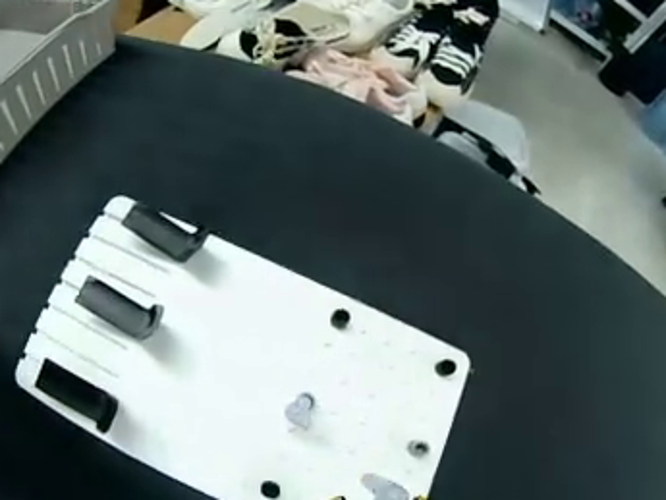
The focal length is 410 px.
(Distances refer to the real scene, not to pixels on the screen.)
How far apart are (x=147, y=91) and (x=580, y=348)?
1.556 feet

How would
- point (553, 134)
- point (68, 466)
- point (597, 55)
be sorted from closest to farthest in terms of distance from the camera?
1. point (68, 466)
2. point (553, 134)
3. point (597, 55)

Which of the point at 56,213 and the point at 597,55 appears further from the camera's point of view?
the point at 597,55

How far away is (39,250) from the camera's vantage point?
26.7cm

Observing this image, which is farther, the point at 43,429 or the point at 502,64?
the point at 502,64

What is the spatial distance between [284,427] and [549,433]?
210 mm

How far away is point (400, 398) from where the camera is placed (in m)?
0.26

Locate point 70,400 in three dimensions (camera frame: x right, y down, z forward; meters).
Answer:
(-0.165, 0.080, 0.200)

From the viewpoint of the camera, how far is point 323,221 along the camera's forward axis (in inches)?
12.43

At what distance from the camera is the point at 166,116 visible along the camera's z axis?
342 millimetres

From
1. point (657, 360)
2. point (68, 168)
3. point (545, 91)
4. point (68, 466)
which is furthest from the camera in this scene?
point (545, 91)

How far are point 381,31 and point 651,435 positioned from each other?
872 mm

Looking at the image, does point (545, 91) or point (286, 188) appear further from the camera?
point (545, 91)

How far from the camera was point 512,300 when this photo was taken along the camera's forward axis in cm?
31.6

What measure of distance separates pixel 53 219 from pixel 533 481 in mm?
441

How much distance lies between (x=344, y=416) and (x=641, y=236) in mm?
1964

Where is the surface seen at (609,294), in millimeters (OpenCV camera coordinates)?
(278, 31, 345)

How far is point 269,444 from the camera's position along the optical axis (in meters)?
0.23

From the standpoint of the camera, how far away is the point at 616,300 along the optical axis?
1.131 feet

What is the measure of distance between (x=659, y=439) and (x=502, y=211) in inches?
11.39

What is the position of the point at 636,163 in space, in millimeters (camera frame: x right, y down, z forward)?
(1669, -613, 1834)

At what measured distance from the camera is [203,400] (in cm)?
23.4

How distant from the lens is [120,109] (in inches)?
13.41
